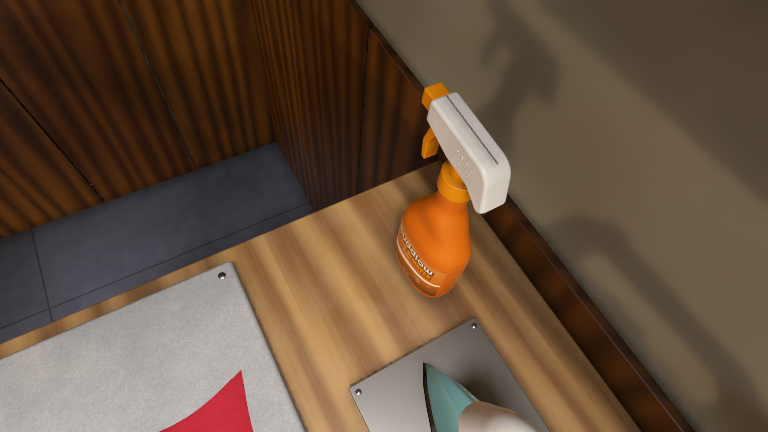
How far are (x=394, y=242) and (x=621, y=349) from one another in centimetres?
25.1

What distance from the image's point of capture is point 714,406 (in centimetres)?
36.7

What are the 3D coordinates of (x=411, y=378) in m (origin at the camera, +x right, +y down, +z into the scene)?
(0.027, 0.158, 0.436)

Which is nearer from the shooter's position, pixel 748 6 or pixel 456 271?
pixel 748 6

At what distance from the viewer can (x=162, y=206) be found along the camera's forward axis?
1494 millimetres

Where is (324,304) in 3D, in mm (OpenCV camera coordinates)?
(-63, 93, 473)

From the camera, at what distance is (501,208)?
0.508 metres

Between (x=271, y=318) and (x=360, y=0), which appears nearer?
(x=271, y=318)

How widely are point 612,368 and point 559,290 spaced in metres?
0.088

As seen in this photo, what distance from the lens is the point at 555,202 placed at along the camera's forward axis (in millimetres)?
441

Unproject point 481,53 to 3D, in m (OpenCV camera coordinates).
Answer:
(0.098, -0.164, 0.452)

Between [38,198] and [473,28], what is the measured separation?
1.434m

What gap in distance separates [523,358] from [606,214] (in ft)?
0.569

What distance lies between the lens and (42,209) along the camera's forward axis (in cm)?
137.5

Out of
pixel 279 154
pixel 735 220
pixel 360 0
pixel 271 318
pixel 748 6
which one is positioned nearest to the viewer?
pixel 748 6

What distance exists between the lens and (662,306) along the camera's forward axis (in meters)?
0.374

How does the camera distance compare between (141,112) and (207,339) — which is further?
(141,112)

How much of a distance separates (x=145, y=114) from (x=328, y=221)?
3.376ft

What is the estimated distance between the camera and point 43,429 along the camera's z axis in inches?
15.13

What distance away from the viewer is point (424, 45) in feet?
1.768

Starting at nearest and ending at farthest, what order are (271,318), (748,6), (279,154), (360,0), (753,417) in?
(748,6), (753,417), (271,318), (360,0), (279,154)

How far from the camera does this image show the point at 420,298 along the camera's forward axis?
0.486 meters

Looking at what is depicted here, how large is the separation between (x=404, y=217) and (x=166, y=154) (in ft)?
4.117
